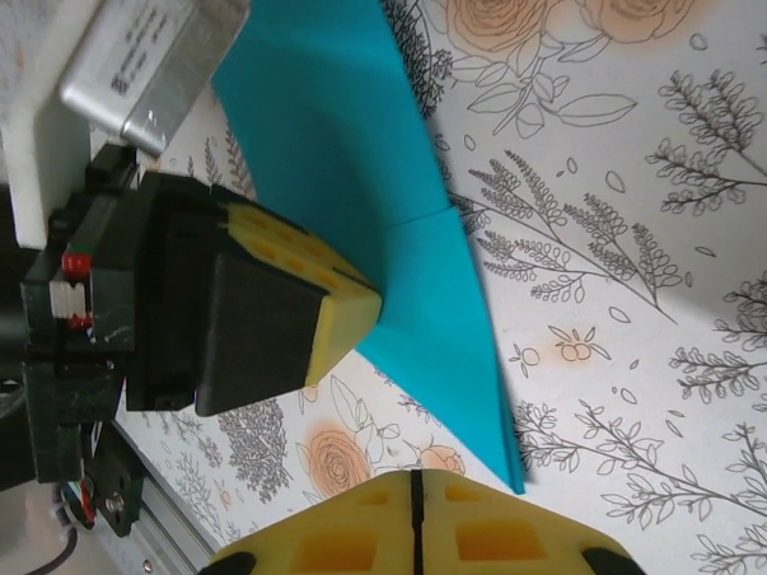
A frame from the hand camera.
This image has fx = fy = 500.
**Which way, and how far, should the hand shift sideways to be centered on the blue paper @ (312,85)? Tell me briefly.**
Approximately 3.8 cm left.

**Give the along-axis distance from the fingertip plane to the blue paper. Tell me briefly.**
Around 14.0 cm to go.

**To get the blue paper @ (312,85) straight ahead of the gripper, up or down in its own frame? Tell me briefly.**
Shift up.

